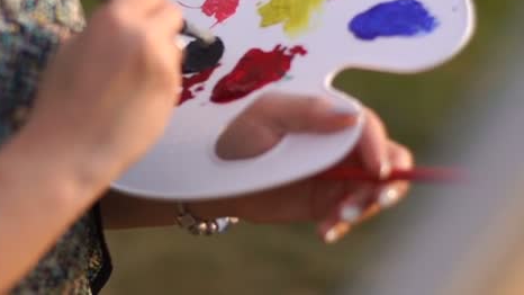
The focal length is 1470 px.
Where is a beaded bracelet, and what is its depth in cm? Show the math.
Location: (202, 223)
Endpoints: (175, 217), (237, 222)
Span in pixels = √((237 - 175)² + (222 - 217)²) = 62 px
Real span ≈ 4.3 cm
Distance = focal length · real span / span in pixels = 1470 · 4.3 / 62 = 102.0 cm
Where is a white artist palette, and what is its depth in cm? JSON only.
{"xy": [309, 72], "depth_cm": 92.7}
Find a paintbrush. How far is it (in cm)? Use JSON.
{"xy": [192, 51], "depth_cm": 100.2}
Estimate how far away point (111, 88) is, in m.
0.833
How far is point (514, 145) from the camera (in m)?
0.750
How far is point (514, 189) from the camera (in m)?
0.738
